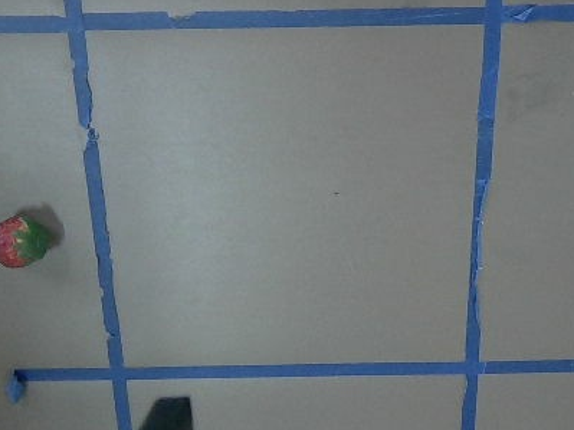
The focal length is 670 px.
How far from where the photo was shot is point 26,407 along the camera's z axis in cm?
49.1

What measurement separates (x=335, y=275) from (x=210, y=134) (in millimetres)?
121

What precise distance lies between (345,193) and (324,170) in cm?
2.0

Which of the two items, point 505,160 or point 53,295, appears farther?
point 53,295

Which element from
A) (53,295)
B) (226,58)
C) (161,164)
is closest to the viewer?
(226,58)

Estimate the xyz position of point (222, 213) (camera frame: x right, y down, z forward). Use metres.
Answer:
(-0.040, -0.001, 0.427)

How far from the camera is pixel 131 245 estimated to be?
1.443ft

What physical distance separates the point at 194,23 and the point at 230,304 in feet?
0.597

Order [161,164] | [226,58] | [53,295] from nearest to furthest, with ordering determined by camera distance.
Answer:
1. [226,58]
2. [161,164]
3. [53,295]

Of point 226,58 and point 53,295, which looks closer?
point 226,58

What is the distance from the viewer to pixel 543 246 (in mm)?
421

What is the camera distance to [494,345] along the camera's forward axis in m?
0.450

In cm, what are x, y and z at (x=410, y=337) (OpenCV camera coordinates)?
(8.3, 8.2, 45.1)

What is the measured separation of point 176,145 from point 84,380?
0.598 feet

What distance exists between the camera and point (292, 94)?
396mm

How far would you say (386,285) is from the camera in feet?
1.438

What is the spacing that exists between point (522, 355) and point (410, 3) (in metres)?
0.248

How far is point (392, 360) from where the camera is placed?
0.459m

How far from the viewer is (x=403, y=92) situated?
39.1 centimetres

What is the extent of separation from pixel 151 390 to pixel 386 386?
0.530 ft

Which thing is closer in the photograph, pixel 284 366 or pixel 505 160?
pixel 505 160

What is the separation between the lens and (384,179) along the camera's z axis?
1.351ft

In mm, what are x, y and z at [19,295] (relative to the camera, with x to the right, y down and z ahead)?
(-175, 52, 458)
